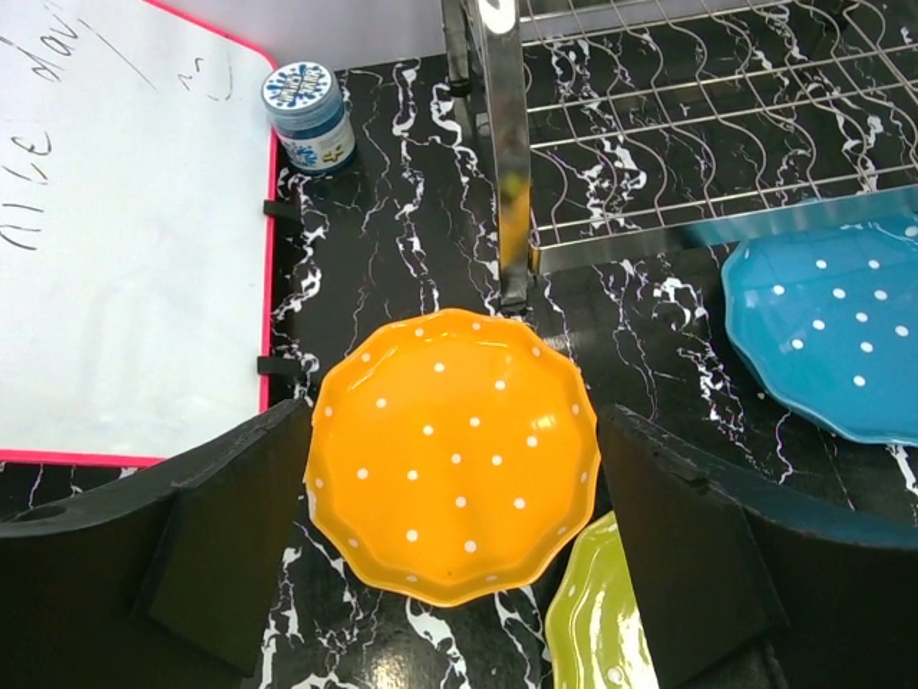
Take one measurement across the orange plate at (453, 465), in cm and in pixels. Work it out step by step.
True size: about 19.1 cm
Opposite edges: (431, 604), (476, 314)
Size in pixels = sqrt((476 - 431)^2 + (604 - 314)^2) = 293 px
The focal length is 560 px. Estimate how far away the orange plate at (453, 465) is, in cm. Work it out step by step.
Distance = focal length * true size / size in pixels = 560 * 19.1 / 293 = 36.5 cm
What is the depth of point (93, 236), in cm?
36.6
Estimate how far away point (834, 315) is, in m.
0.394
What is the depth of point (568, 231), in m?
0.457
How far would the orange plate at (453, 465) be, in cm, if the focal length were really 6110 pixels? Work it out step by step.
Distance = focal length * true size / size in pixels = 6110 * 19.1 / 293 = 398.3 cm
